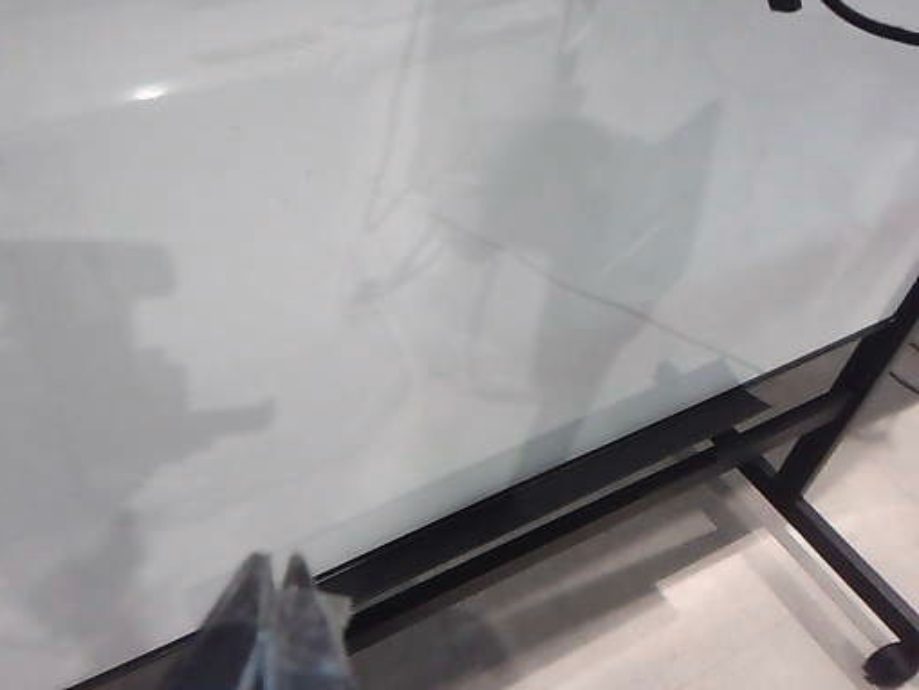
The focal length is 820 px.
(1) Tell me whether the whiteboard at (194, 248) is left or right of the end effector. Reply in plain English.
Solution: Left, I think.
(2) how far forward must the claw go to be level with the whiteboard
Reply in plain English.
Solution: The whiteboard is 23.8 centimeters ahead.
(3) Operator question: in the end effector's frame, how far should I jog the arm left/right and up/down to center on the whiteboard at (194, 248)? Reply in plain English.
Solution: It's 6.2 centimeters to the left and 8.4 centimeters down in the gripper's frame.
